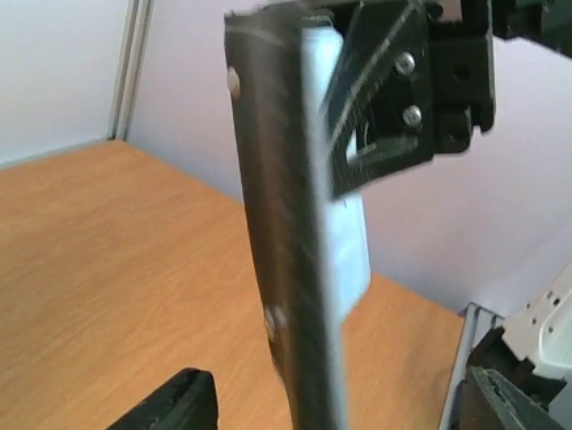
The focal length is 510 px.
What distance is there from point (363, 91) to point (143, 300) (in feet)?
1.70

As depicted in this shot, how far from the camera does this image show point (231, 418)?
1.685 feet

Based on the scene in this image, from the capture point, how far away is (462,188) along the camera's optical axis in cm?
77.6

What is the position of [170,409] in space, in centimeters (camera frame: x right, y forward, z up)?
(-1.8, 8.0, -3.0)

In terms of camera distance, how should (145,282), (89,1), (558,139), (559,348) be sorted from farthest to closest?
(89,1) → (558,139) → (145,282) → (559,348)

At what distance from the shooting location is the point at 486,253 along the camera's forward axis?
2.606 feet

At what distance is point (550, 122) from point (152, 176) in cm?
63.8

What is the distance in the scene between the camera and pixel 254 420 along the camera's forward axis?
1.705 feet

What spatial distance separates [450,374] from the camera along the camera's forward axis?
66.5 cm

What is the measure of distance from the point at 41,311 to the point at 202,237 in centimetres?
26.0

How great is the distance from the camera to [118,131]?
1006mm

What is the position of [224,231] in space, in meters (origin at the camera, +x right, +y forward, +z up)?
(-0.094, 0.811, -0.025)

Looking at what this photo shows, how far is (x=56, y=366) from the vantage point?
513mm

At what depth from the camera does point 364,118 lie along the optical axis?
7.61 inches

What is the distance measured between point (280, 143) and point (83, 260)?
2.039 ft

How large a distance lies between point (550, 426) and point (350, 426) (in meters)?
0.52

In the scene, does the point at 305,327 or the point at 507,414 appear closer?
the point at 507,414

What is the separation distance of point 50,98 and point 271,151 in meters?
0.86

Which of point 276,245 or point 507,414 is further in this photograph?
point 276,245

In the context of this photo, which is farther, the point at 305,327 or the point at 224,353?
the point at 224,353

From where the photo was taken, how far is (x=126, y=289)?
0.63 meters

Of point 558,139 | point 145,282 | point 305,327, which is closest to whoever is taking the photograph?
point 305,327

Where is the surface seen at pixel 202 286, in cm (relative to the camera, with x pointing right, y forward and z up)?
(-10.7, 67.9, -9.3)
